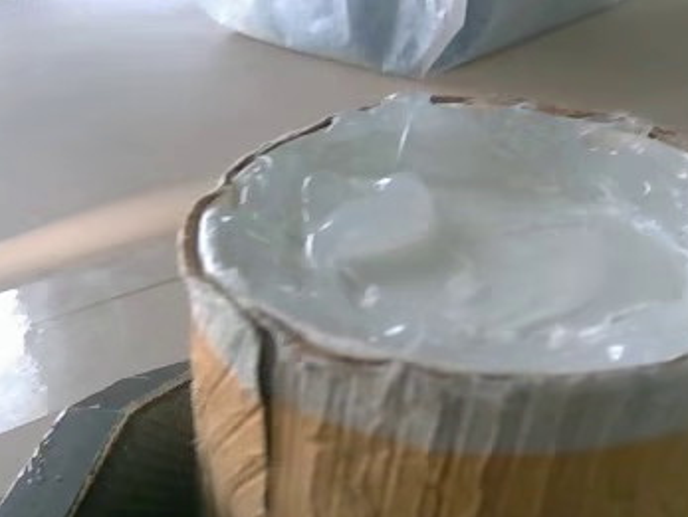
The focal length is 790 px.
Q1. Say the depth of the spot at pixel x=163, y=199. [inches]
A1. 11.0 in

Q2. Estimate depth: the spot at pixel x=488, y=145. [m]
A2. 0.085 m

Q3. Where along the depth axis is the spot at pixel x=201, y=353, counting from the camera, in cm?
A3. 6.4 cm

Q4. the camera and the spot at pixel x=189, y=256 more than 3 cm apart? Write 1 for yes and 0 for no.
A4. 1

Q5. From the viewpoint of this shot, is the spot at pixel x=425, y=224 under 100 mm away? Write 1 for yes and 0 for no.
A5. 1

